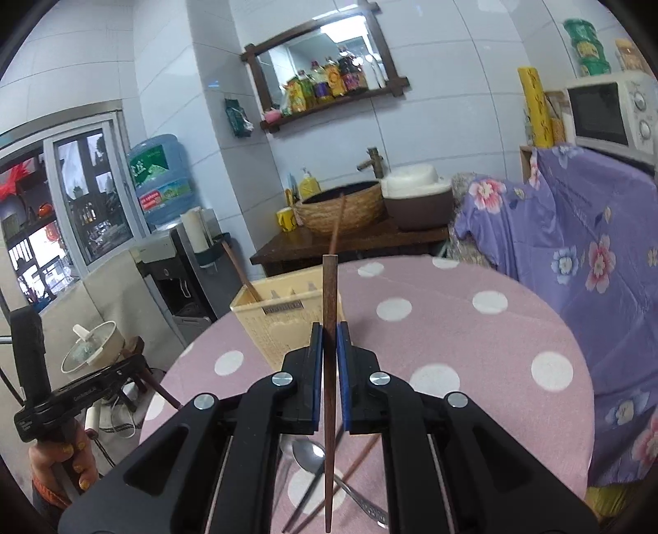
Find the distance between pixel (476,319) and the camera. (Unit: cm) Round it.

About 36 cm

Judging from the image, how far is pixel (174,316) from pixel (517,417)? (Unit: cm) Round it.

About 133 cm

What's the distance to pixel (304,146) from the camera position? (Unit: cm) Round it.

About 120 cm

